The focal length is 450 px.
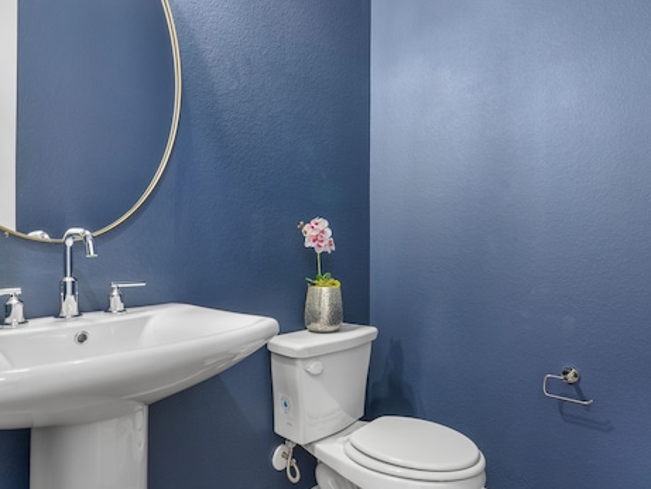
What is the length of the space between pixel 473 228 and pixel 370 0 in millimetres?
1193

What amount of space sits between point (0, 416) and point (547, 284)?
156 cm

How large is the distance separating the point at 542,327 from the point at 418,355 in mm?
548

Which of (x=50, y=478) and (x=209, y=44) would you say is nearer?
(x=50, y=478)

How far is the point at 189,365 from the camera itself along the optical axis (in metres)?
0.83

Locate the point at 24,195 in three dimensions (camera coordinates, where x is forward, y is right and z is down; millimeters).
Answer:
(1087, -680, -110)

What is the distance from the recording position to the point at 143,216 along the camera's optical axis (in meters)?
1.28

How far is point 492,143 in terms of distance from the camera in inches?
67.3

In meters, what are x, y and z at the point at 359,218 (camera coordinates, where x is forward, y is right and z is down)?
(2.02, 0.16, -0.12)

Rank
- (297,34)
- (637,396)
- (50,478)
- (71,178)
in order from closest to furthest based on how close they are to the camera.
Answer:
(50,478)
(71,178)
(637,396)
(297,34)

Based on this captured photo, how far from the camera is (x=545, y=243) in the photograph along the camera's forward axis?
5.18 feet

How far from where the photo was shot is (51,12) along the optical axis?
114cm

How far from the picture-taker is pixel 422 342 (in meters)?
1.90

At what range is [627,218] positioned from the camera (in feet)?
4.62

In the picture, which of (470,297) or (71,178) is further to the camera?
(470,297)

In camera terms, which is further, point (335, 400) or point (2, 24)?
point (335, 400)

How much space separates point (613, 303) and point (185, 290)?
4.54 ft

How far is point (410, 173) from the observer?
6.43 feet

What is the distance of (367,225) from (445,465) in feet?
3.69

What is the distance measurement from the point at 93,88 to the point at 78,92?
1.6 inches

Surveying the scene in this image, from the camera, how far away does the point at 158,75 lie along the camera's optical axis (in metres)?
1.33

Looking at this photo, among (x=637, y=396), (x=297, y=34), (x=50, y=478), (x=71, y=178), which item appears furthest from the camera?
(x=297, y=34)

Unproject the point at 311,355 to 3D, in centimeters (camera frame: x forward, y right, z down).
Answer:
(146, -4, 36)
